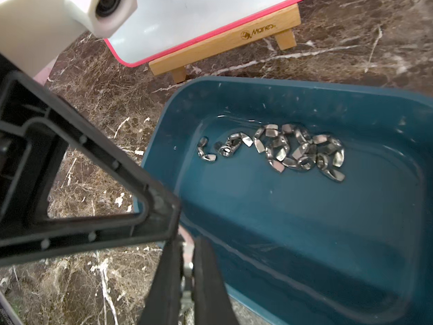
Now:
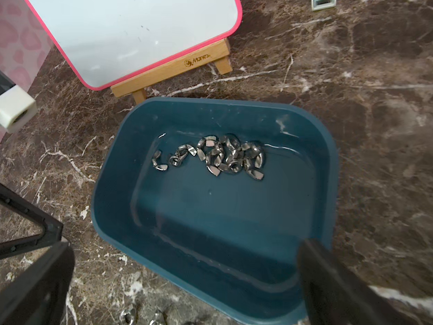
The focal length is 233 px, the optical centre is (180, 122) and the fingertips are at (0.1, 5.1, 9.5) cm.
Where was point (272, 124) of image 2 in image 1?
[366, 114]
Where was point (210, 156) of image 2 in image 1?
[273, 148]
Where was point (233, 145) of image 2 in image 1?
[304, 137]
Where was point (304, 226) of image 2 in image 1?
[408, 243]
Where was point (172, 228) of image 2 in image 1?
[225, 228]
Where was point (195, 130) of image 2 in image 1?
[251, 116]
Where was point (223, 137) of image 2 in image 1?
[287, 126]
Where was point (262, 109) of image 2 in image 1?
[353, 94]
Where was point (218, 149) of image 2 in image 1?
[283, 141]
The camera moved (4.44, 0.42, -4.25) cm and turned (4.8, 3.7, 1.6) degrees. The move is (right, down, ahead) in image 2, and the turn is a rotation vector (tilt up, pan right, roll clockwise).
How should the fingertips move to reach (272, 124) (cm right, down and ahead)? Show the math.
Match in image 1: (366, 114)
Lens distortion: small
Without the rotation = (366, 114) rotated by (-4.8, -3.7, -1.6) degrees = (342, 129)
Parallax in x = 342 - 272 = 70 px
Pixels from centre = 342 - 180 = 162 px
Depth = (focal length × move right - pixels from centre × move ahead) / parallax = (233 × 4.44 - 162 × (-4.25)) / 70 = (1034.52 - (-688.5)) / 70 = 1723.02 / 70 = 24.6 cm
Right of the camera = (x - centre x) × depth / focal length = (272 - 180) × 24.6 / 233 = 9.7 cm
Down from the camera = (y - centre y) × depth / focal length = (124 - 122) × 24.6 / 233 = 0.2 cm
From the fingertips = (right, down, depth) - fingertips = (9.7, 0.2, 24.6) - (0.1, 5.1, 9.5) = (9.6, -4.9, 15.1) cm
Between the fingers? no
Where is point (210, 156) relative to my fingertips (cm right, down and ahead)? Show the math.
Match in image 1: (273, 148)
Lens distortion: small
Without the rotation = (273, 148) rotated by (-4.8, -3.7, -1.6) degrees = (258, 165)
Parallax in x = 258 - 210 = 48 px
Pixels from centre = 258 - 180 = 78 px
Depth = (focal length × move right - pixels from centre × move ahead) / parallax = (233 × 4.44 - 78 × (-4.25)) / 48 = (1034.52 - (-331.5)) / 48 = 1366.02 / 48 = 28.5 cm
Right of the camera ≈ 3.7 cm
Down from the camera ≈ 3.8 cm
From the fingertips = (right, down, depth) - fingertips = (3.7, 3.8, 28.5) - (0.1, 5.1, 9.5) = (3.6, -1.3, 19.0) cm
Between the fingers? no
